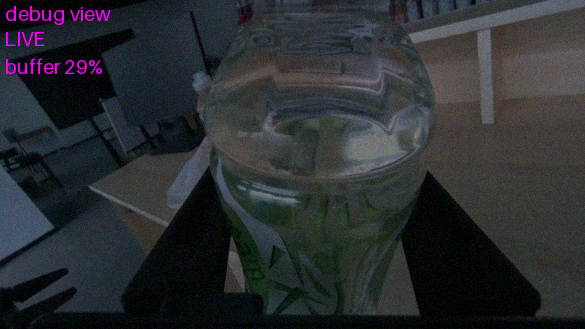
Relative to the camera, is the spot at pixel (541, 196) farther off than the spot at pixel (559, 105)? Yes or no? no
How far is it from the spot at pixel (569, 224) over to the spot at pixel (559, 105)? 28.9 centimetres
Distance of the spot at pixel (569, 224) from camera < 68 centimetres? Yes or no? yes
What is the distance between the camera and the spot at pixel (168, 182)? 82.7 centimetres
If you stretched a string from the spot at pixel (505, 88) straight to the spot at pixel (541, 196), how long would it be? 29.2 centimetres
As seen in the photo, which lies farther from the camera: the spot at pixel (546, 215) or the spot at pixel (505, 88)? the spot at pixel (505, 88)
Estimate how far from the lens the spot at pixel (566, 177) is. 35.7 centimetres
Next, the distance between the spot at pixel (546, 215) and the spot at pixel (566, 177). 7.5 centimetres
